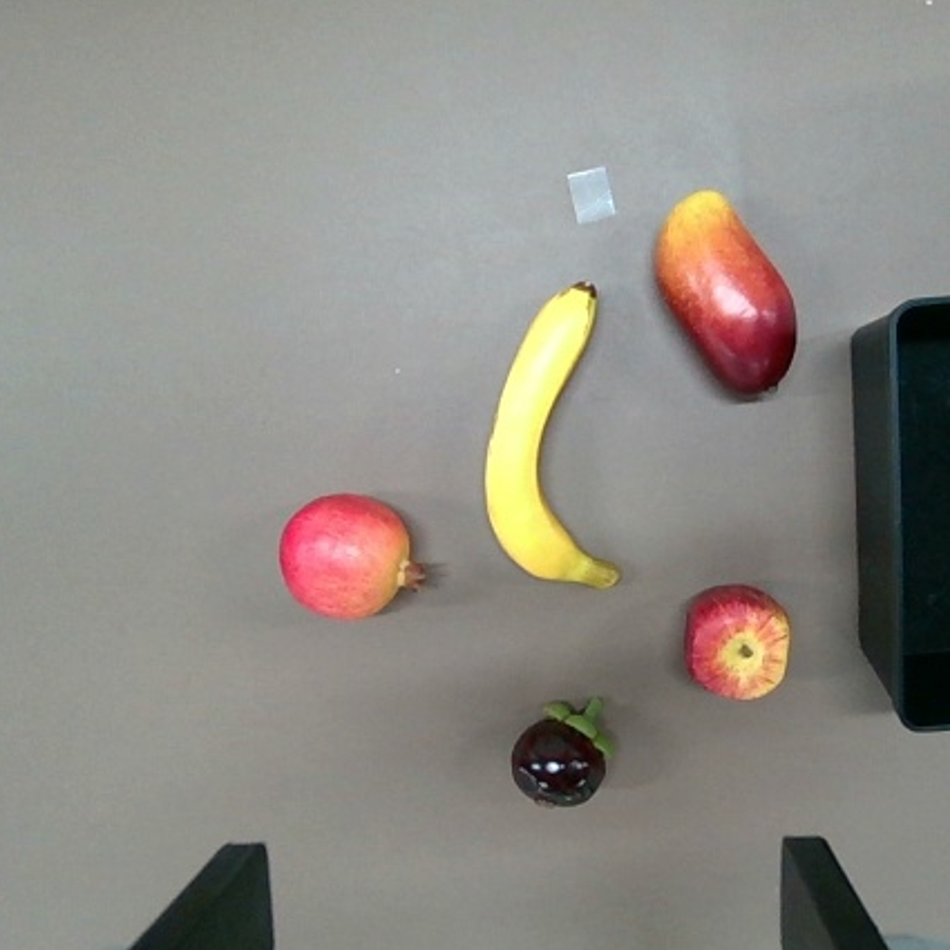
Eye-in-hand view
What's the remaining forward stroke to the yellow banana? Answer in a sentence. The axial distance from the jaws to the yellow banana is 373 millimeters.
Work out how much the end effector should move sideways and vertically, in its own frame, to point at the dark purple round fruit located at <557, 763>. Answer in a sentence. In gripper coordinates, pointing the fingers straight at the dark purple round fruit located at <557, 763> calls for a shift of 8 millimeters to the left and 116 millimeters down.
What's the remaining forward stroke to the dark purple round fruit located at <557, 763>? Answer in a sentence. The axial distance from the jaws to the dark purple round fruit located at <557, 763> is 371 millimeters.
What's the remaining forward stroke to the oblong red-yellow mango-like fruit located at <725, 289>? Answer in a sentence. The axial distance from the jaws to the oblong red-yellow mango-like fruit located at <725, 289> is 339 millimeters.
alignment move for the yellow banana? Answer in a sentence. To point right at the yellow banana, I need to shift 27 millimeters to the left and 35 millimeters up.
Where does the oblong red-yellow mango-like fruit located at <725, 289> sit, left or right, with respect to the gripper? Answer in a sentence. The oblong red-yellow mango-like fruit located at <725, 289> is positioned to the gripper's right.
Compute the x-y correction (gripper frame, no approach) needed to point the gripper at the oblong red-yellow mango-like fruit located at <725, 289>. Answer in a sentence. To center the oblong red-yellow mango-like fruit located at <725, 289> on the tool axis, the gripper moves 88 millimeters to the right and 170 millimeters up.
